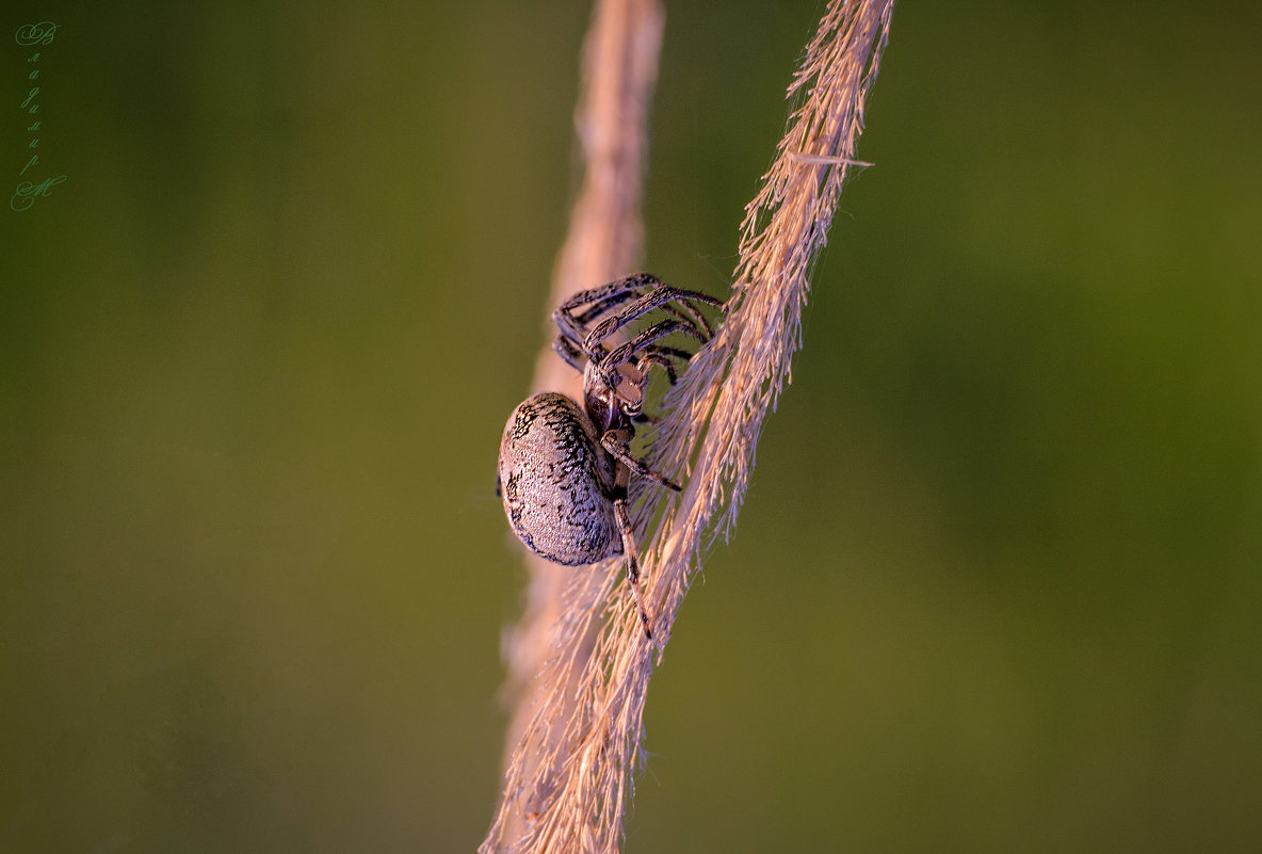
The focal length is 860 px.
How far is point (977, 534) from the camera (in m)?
0.043
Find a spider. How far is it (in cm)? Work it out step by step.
Pixel: (597, 432)
Edges: (552, 560), (645, 273)
Span in the image = sqrt((645 - 552)**2 + (560 - 273)**2) = 302 px
Physical span ~ 1.4 cm
Depth = focal length * physical span / span in the image = 860 * 1.4 / 302 = 4.0 cm
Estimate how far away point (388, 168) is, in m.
0.043
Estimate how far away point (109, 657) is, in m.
0.043
